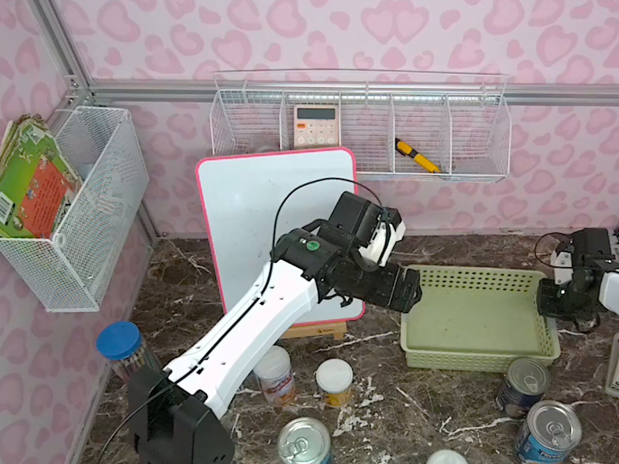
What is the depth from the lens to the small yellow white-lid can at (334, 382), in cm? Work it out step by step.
Opposite edges: (334, 358), (334, 406)
True size ≈ 8.9 cm
Size in pixels = 406 - 358 = 48 px
Focal length ≈ 490 px
Distance from the camera = focal length * true size / size in pixels = 490 * 8.9 / 48 = 90.9 cm
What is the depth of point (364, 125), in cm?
101.2
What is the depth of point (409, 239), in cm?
122.9
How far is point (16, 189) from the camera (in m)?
0.73
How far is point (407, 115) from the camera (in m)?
1.03
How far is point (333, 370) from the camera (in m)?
0.91
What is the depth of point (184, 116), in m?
1.03
